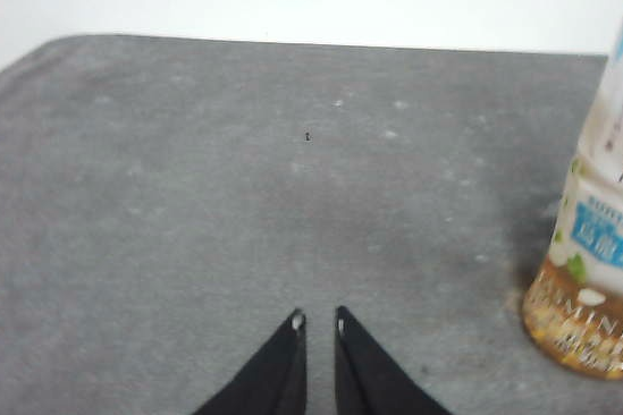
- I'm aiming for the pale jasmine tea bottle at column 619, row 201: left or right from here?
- Right
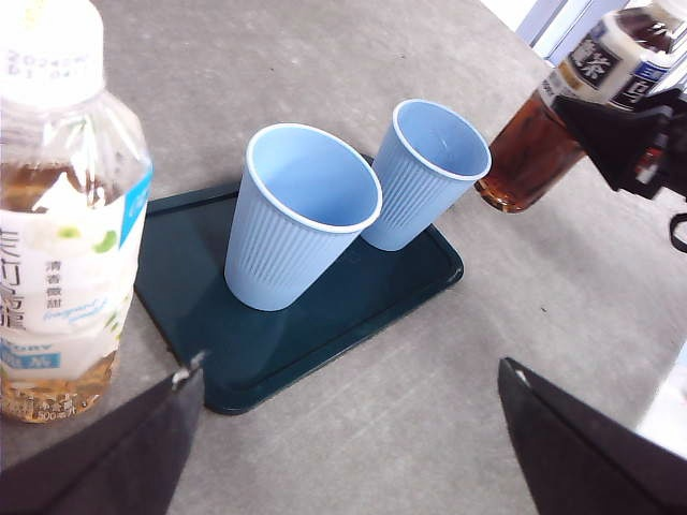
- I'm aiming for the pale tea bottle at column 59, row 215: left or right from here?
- Left
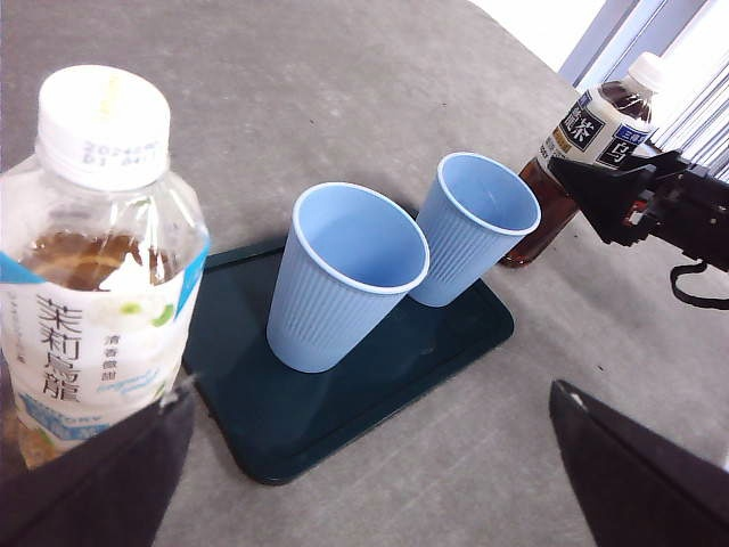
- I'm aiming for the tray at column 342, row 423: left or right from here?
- Left
